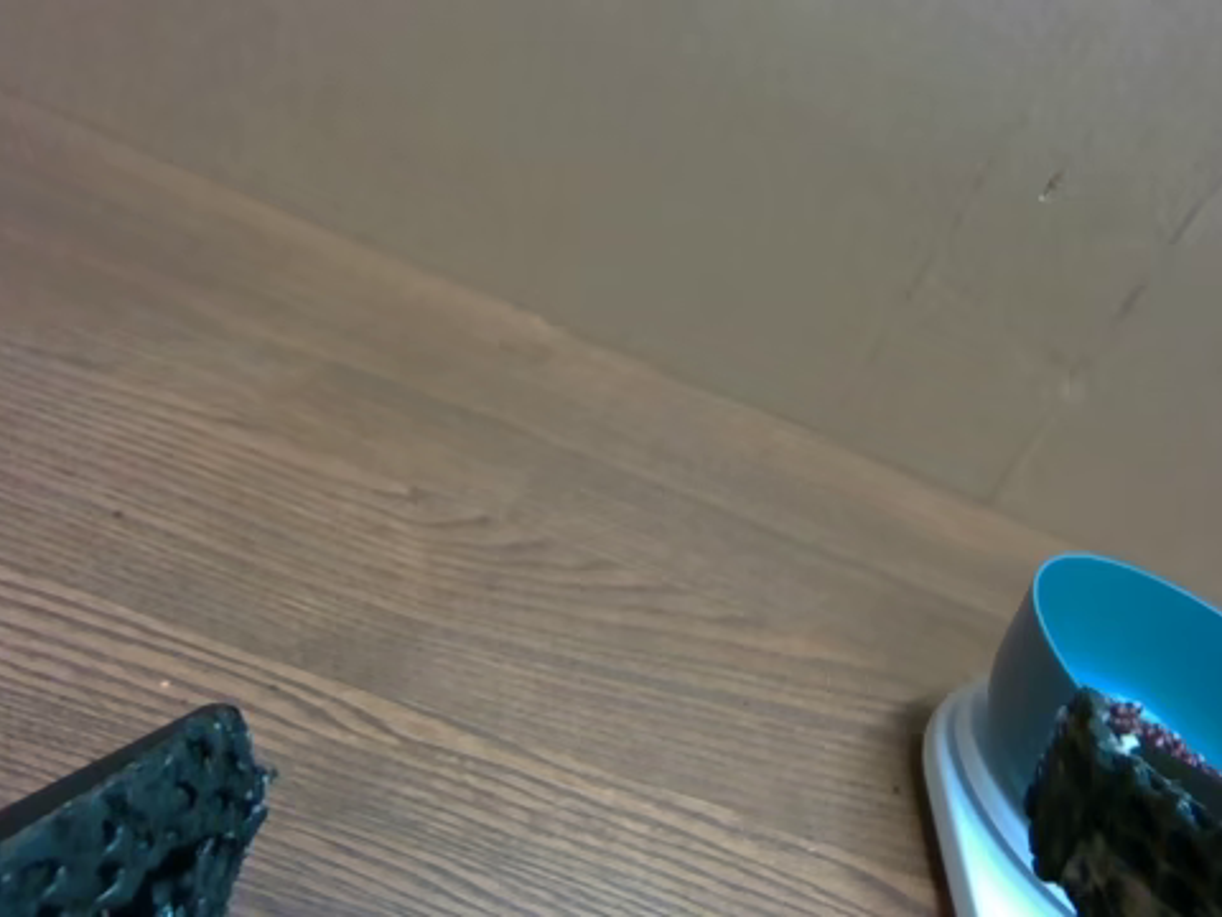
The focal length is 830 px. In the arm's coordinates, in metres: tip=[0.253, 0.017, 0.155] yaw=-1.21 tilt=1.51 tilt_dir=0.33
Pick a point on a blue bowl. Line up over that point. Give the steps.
Blue bowl: at (1111, 632)
Going straight down, the gripper lands: below the picture
Offset right in the picture ≈ 0.274 m
Offset up in the picture ≈ 0.232 m
Picture right, in the arm's axes = (cos(yaw), sin(yaw)) = (cos(-1.21), sin(-1.21)) = (0.353, -0.936)
Picture up, in the arm's axes = (-sin(yaw), cos(yaw)) = (0.936, 0.353)
Move = offset right × picture right + offset up × picture up = 0.274 × (0.353, -0.936) + 0.232 × (0.936, 0.353) = (0.314, -0.175) m
Target = tip + move = (0.253, 0.017) + (0.314, -0.175) = (0.567, -0.158) m
Distance to move = √(0.314² + (-0.175)²) = 0.359 m
Lined up before the move (within 0.02 m)? 0.359 ≥ 0.02, so no
